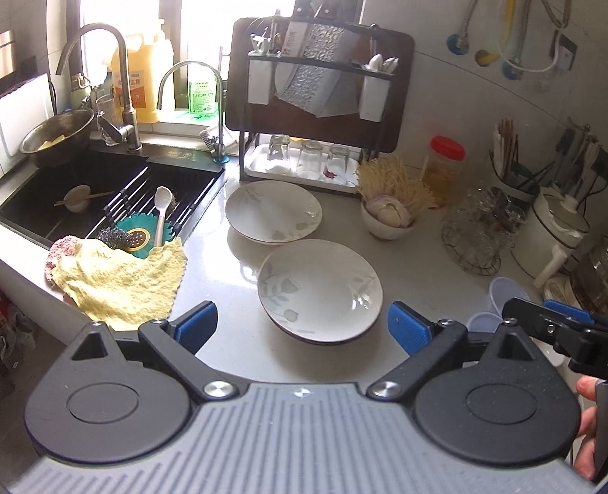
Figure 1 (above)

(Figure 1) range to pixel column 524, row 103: 516 millimeters
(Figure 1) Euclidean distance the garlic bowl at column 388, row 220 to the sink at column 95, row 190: 941 millimeters
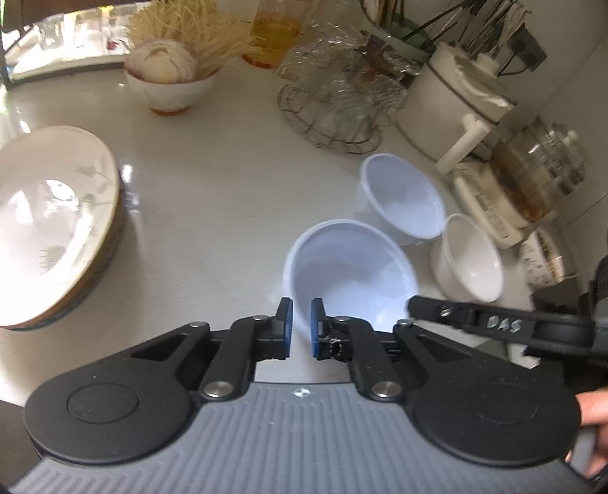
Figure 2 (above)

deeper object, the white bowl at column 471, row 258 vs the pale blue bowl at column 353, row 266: the white bowl
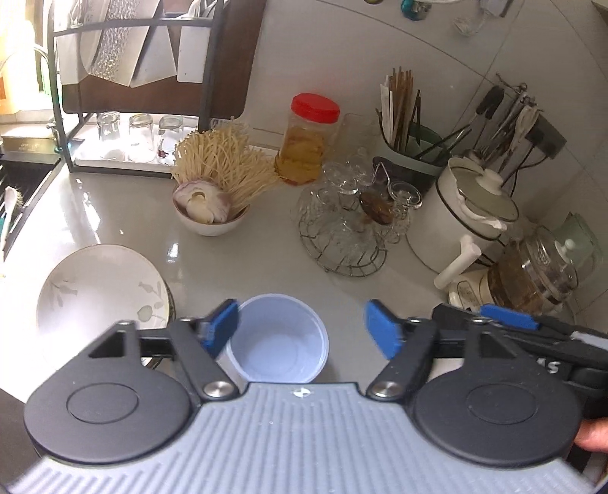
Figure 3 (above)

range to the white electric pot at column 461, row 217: 438 millimeters
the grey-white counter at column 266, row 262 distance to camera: 436 millimeters
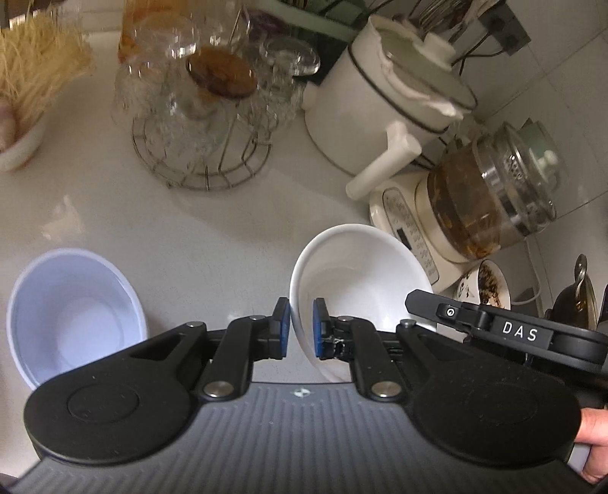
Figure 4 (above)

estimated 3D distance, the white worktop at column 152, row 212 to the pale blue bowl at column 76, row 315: 125 millimeters
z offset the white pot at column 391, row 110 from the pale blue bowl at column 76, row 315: 99 millimeters
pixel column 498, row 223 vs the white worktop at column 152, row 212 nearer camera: the white worktop at column 152, row 212
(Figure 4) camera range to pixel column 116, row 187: 238 millimeters
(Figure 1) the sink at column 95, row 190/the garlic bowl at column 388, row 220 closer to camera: the garlic bowl
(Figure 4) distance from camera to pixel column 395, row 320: 193 millimeters
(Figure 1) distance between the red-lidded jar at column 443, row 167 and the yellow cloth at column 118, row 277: 726 millimeters
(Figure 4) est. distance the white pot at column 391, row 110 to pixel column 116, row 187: 301 millimeters
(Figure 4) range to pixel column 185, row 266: 248 millimeters
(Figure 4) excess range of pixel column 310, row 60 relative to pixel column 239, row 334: 149 millimeters
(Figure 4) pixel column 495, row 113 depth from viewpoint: 732 millimeters
